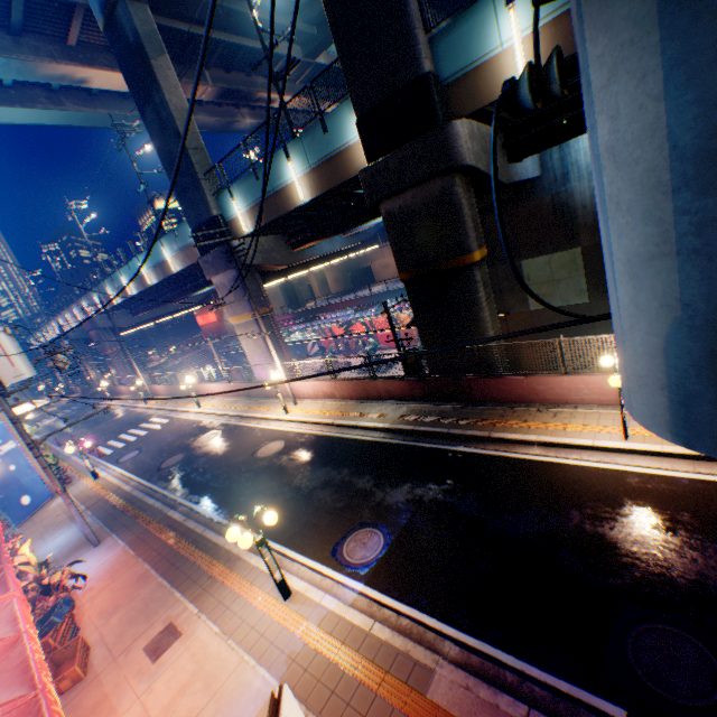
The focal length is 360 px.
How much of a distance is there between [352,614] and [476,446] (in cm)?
601

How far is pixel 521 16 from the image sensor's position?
32.3 ft

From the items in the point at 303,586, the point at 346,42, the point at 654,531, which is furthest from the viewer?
the point at 346,42

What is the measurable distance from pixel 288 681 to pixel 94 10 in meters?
30.3

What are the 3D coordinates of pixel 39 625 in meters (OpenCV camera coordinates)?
(-7.65, 6.41, 8.60)

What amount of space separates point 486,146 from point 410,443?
1097cm

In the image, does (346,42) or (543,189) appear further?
(543,189)

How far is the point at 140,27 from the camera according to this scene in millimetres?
18219

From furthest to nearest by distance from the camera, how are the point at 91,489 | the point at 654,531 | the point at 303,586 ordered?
the point at 91,489 > the point at 303,586 > the point at 654,531

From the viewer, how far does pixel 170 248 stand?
2600cm

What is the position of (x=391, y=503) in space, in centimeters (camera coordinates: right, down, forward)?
(92, 404, 998)

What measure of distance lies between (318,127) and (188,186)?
9.97m

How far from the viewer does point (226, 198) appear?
20156 mm

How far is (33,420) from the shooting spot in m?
46.7

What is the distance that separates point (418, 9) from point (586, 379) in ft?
40.7

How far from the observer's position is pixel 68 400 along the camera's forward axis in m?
53.0

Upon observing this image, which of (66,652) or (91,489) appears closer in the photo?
(66,652)

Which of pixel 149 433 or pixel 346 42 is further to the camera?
pixel 149 433

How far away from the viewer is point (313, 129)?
15109 millimetres

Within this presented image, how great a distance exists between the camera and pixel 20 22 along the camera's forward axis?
20.4 meters

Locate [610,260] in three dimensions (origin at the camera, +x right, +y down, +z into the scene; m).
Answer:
(0.81, -0.32, 1.16)

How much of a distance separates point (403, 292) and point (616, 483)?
3389cm

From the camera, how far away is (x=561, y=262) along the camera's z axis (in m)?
19.5
